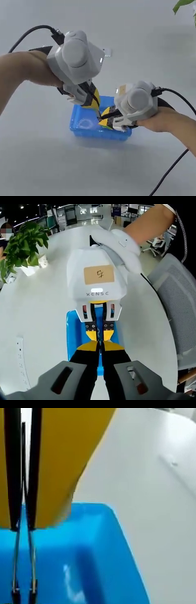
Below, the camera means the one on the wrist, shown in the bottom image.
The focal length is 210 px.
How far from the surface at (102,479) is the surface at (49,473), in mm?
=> ~256 millimeters
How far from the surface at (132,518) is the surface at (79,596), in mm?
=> ~129 millimeters
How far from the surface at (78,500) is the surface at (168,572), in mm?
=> ~139 millimeters
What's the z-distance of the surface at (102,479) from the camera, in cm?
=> The camera is 30.9 centimeters from the surface at (102,479).
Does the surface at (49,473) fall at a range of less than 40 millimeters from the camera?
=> nope
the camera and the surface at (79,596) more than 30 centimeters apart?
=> nope
